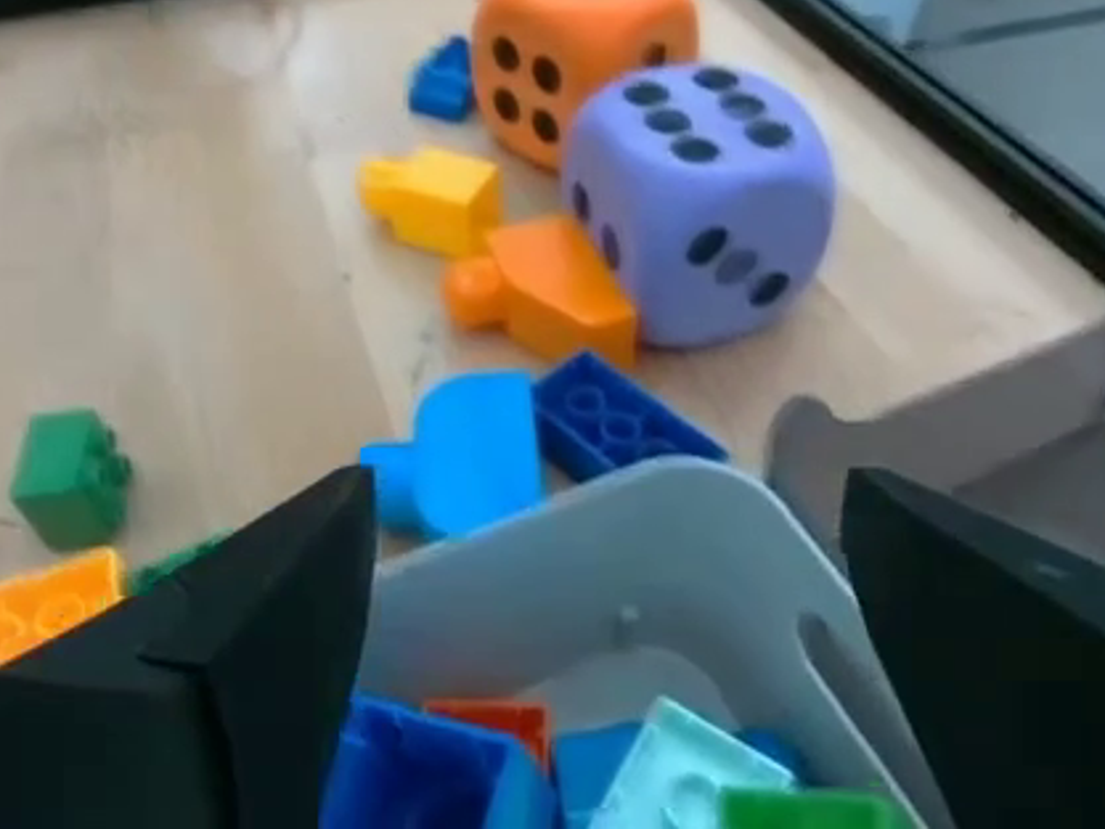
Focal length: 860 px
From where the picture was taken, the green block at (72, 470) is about twenty-six centimetres away.
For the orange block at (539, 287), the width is seven centimetres.
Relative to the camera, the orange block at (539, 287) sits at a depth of thirty-one centimetres.
